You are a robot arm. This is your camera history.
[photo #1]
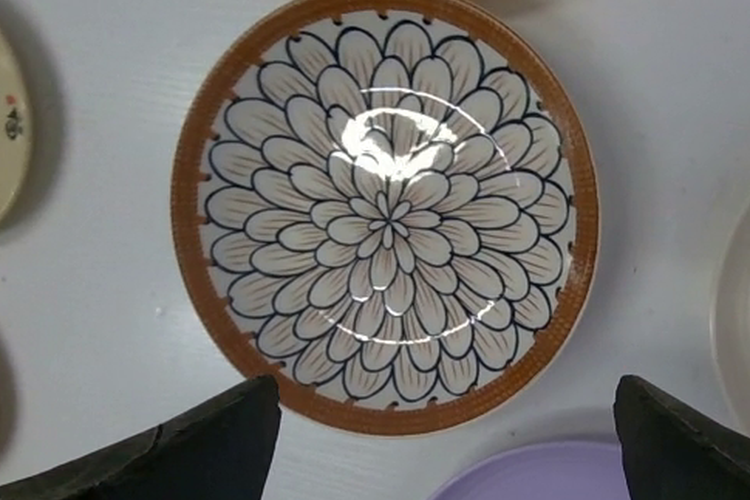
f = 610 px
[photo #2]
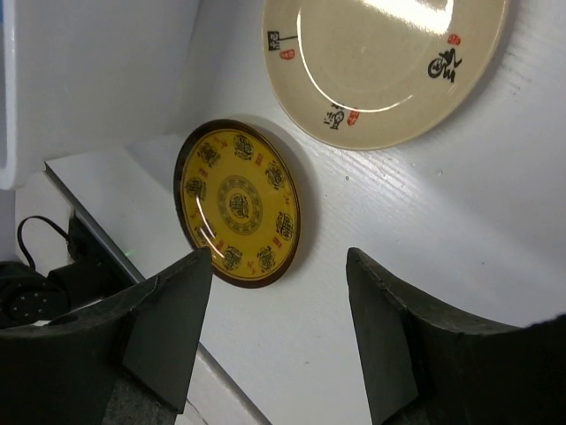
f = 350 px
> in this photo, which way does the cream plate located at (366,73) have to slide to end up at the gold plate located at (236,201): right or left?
left
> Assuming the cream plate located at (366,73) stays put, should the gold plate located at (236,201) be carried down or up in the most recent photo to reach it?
up
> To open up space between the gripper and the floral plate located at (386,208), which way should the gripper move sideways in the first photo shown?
right
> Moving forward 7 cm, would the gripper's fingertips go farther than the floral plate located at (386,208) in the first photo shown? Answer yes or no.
No.
